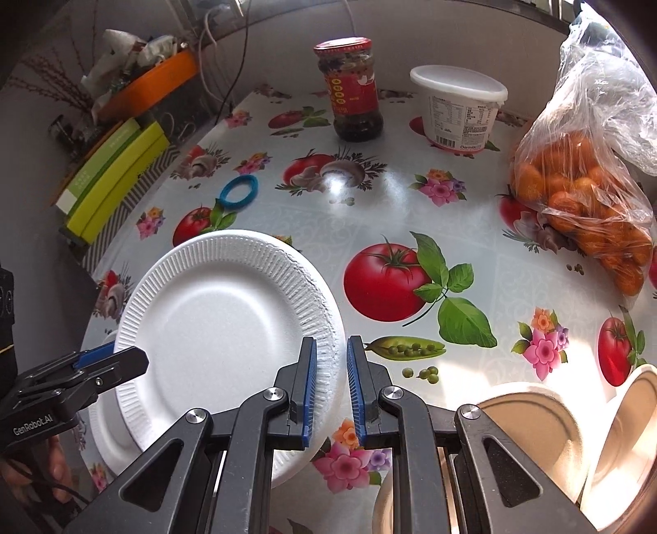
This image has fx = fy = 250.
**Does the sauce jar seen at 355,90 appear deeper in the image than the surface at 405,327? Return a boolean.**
true

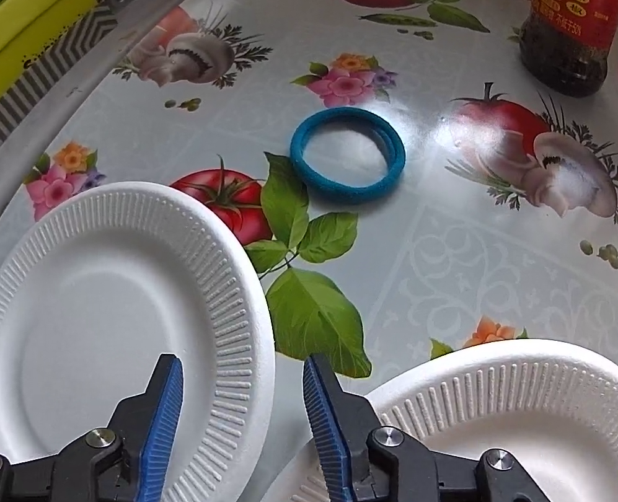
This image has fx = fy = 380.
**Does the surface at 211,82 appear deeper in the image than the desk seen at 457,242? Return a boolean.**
true

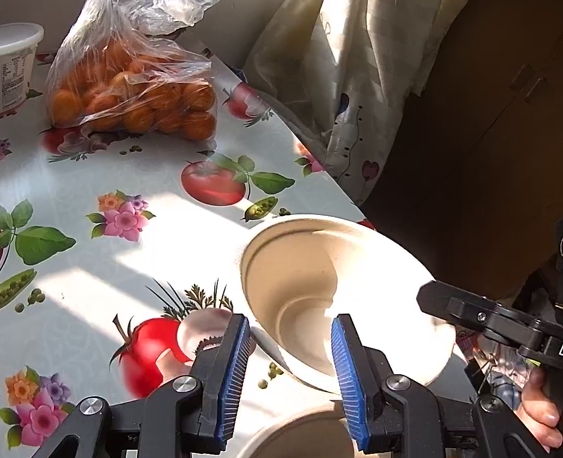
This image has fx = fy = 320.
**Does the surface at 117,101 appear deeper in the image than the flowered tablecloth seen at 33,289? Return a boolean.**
true

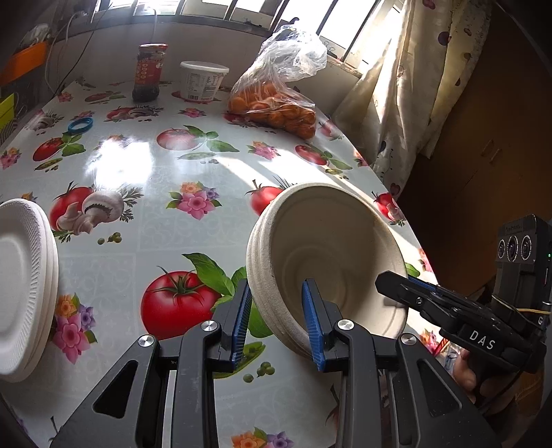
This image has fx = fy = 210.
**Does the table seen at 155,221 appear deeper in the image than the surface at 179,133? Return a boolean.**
false

